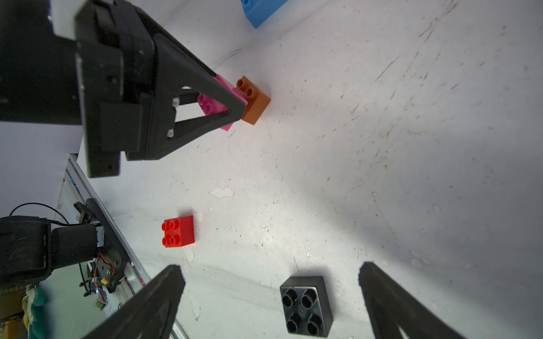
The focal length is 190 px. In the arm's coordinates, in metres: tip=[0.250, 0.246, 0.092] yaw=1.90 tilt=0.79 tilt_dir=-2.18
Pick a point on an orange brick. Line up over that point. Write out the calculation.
Orange brick: at (257, 99)
Spot straight below the gripper: (316, 243)
Gap right in the image ≈ -0.047 m
Gap up in the image ≈ 0.123 m
Image right, in the arm's axes = (cos(yaw), sin(yaw)) = (cos(1.90), sin(1.90)) = (-0.323, 0.946)
Image up, in the arm's axes = (-sin(yaw), cos(yaw)) = (-0.946, -0.323)
Move = gap right × image right + gap up × image up = -0.047 × (-0.323, 0.946) + 0.123 × (-0.946, -0.323) = (-0.101, -0.084) m
Target = tip + move = (0.250, 0.246) + (-0.101, -0.084) = (0.149, 0.162) m
Length of the move = √((-0.101)² + (-0.084)²) = 0.131 m
Lined up already (within 0.02 m)? 0.131 ≥ 0.02, so no
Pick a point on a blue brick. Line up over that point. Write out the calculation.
Blue brick: at (261, 12)
Spot straight below the gripper: (316, 243)
Gap right in the image ≈ -0.046 m
Gap up in the image ≈ 0.214 m
Image right, in the arm's axes = (cos(yaw), sin(yaw)) = (cos(1.90), sin(1.90)) = (-0.323, 0.946)
Image up, in the arm's axes = (-sin(yaw), cos(yaw)) = (-0.946, -0.323)
Move = gap right × image right + gap up × image up = -0.046 × (-0.323, 0.946) + 0.214 × (-0.946, -0.323) = (-0.188, -0.113) m
Target = tip + move = (0.250, 0.246) + (-0.188, -0.113) = (0.062, 0.133) m
Length of the move = √((-0.188)² + (-0.113)²) = 0.219 m
Lined up already (within 0.02 m)? 0.219 ≥ 0.02, so no
